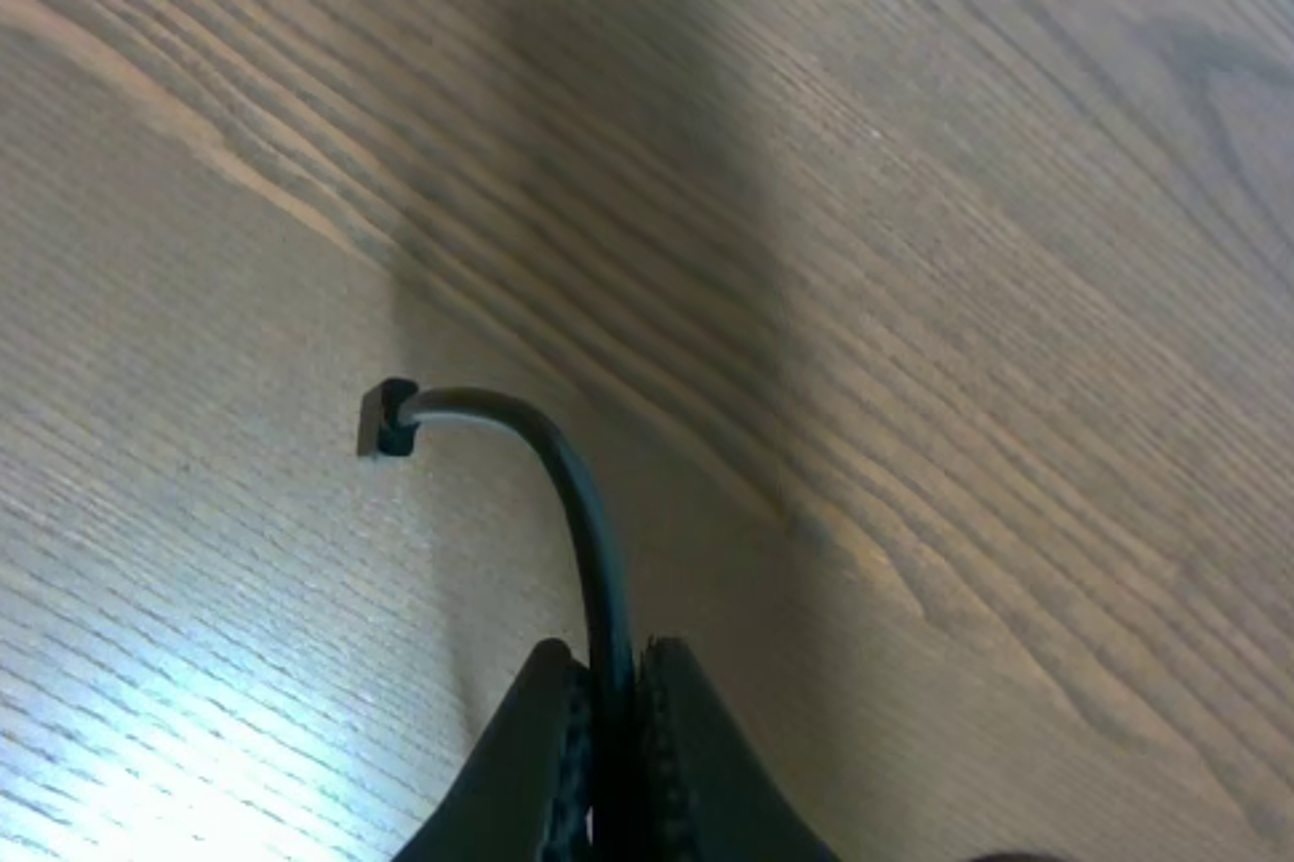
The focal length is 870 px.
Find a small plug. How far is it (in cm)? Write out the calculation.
Position in the image: (385, 436)
Edges: (388, 380), (388, 455)
Apparent span = 455 - 380 = 75 px
Actual span ≈ 2.1 cm
Depth = focal length * actual span / apparent span = 870 * 2.1 / 75 = 24.4 cm
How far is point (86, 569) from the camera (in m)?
0.224
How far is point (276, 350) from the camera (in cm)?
24.1
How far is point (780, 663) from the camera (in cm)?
27.5
